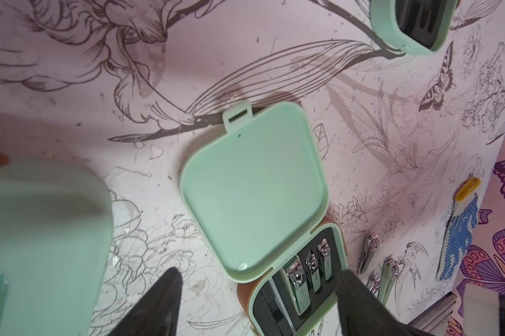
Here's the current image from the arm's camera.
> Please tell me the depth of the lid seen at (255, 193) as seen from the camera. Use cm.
18.3 cm.
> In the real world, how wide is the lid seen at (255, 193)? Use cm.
11.0 cm.
